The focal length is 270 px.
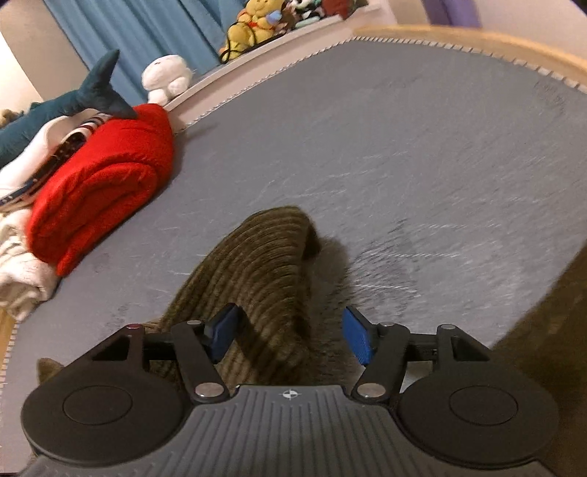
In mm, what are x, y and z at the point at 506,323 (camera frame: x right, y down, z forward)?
(146, 52, 141)

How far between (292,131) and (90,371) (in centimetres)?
52.2

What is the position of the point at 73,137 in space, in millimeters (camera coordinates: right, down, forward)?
(-669, -337, 596)

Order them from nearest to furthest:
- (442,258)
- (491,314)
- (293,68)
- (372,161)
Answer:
1. (491,314)
2. (442,258)
3. (372,161)
4. (293,68)

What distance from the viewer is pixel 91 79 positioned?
0.534 meters

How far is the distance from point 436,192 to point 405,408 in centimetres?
24.7

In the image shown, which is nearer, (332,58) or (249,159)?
(249,159)

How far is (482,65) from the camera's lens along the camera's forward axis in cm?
36.9

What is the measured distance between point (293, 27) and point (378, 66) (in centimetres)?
75.1

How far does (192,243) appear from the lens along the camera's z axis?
41.0 cm

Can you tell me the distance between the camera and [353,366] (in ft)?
0.599

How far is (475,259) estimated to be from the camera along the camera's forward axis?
183 mm

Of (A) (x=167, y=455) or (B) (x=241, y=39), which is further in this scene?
(B) (x=241, y=39)

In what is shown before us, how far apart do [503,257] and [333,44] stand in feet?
3.866

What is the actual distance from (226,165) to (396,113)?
0.351m

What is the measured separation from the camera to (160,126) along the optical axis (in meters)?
0.787

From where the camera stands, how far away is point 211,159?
0.625 m

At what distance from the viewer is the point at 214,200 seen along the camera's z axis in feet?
1.543

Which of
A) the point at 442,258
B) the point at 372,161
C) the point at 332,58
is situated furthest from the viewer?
the point at 332,58

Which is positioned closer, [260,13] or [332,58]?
[332,58]

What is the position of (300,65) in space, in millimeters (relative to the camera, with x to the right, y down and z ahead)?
(32, -703, 905)

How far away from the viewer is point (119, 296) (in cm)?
43.3

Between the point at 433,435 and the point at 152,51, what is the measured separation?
2005 mm
